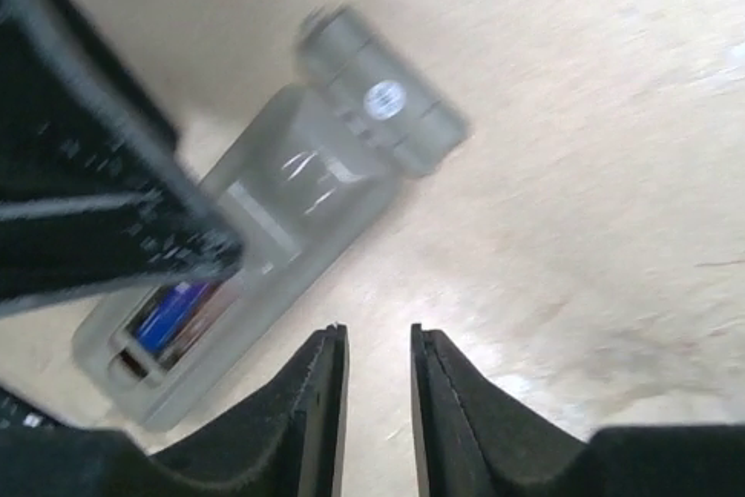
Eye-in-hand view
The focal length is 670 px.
[request] how much further does the gripper need to advance to be level with the small grey lid
[reply] 0.092 m
